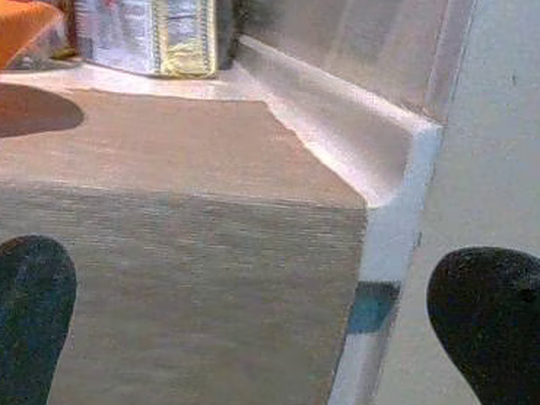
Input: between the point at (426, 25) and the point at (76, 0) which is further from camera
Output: the point at (76, 0)
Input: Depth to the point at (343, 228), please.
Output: Estimated at 0.249 m.
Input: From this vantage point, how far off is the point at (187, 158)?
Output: Estimated at 0.282 m.
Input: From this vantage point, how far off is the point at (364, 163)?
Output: I'd estimate 0.284 m.
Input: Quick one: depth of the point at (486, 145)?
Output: Estimated at 0.247 m.
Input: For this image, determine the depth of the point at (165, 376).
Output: It's about 0.266 m away.
